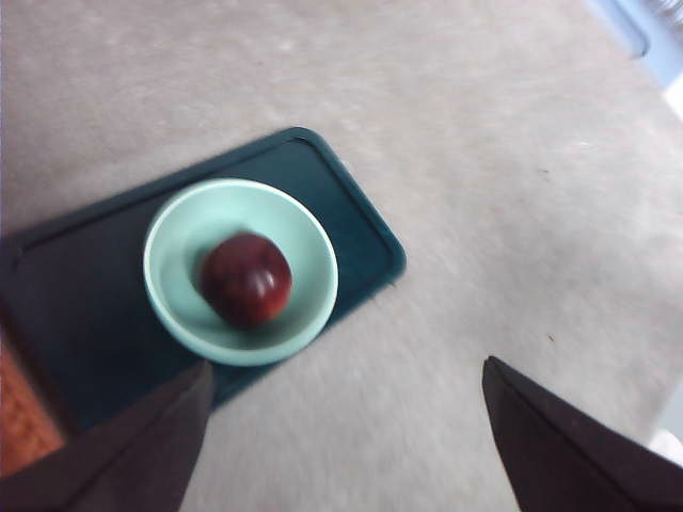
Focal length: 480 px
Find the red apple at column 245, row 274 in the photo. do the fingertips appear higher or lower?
Lower
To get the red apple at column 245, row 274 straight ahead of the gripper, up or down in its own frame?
Down
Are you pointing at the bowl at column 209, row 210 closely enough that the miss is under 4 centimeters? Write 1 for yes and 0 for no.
0
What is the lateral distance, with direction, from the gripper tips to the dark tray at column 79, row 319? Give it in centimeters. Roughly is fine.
Left: 17 centimeters
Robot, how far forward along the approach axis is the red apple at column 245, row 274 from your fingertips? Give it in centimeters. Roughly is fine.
18 centimeters
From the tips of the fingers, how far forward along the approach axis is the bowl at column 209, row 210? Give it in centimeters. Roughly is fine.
22 centimeters
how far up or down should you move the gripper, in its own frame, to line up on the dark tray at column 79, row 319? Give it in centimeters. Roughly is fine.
Down: 7 centimeters
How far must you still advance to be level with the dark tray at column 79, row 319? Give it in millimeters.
171 millimeters
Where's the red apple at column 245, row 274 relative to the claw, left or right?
Left
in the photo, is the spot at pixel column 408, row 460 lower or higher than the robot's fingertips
Lower
